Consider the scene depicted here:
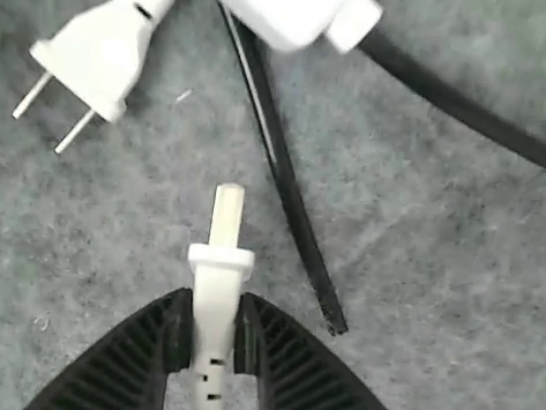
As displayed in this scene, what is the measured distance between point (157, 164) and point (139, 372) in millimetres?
57

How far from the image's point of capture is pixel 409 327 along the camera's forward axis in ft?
0.495

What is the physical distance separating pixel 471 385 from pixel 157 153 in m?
0.114

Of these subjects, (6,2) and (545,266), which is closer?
(6,2)

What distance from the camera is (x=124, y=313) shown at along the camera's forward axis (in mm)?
145

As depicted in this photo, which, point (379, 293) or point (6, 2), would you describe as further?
point (379, 293)

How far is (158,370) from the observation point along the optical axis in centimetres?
10.0

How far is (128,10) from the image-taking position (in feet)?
0.383

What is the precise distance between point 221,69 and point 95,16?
31 mm

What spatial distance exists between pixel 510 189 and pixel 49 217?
123 millimetres

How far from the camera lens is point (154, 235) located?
0.459 ft

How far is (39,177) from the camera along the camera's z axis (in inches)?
5.28

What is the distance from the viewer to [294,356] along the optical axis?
0.351 feet

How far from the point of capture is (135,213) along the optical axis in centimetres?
13.8

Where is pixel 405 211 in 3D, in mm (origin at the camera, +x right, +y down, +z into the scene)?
(36, 2, 142)

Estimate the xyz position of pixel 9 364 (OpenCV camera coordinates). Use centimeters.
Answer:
(-7.7, 4.6, 14.7)
